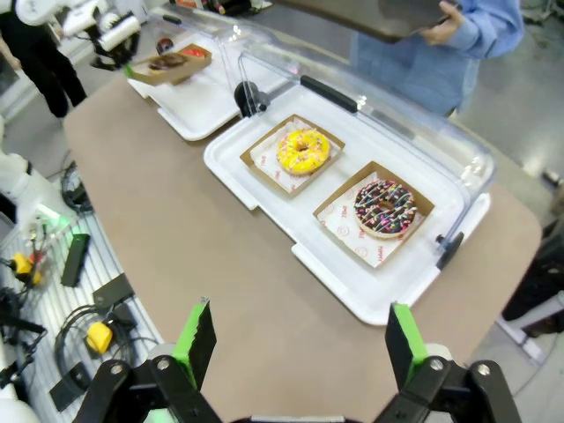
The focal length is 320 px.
What's the camera's distance to the yellow donut at column 304, row 152? Round it. Spell it out. Twenty-one inches
What's the range from the camera to the dark sprinkled donut at column 385, row 207? Round it. Spell it out. Eighteen inches
Measured from the camera, is the surface at column 217, row 352 farther than the surface at column 87, row 345? (Y/N) N
how far away is the surface at column 233, row 63 from the camera in this shot
Round it. Spell it out. Twenty-two inches
Camera-wise, the surface at column 39, row 278 or the surface at column 317, row 315, which is closer? The surface at column 317, row 315
The surface at column 111, row 355 — depth? Round it. Spell it out. Twenty-three inches
The surface at column 299, row 123 — depth? Round it. Spell it out. Twenty-three inches
What's the as-the-crow-flies distance from the surface at column 111, row 355 to the surface at column 39, row 278? Round it. Spell it out. Fifteen inches
